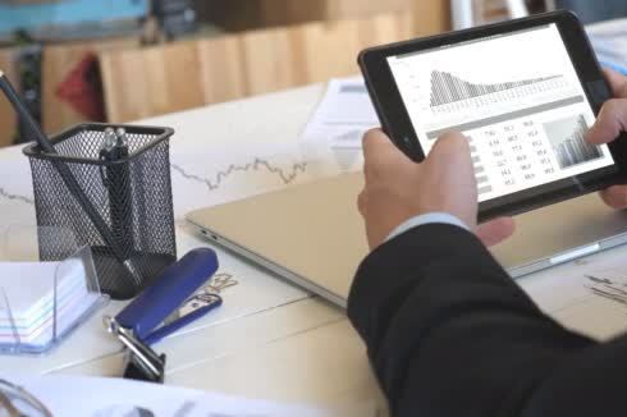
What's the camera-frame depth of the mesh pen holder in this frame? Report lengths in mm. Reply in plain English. Looks like 973 mm.
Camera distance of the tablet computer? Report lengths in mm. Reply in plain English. That's 1005 mm.
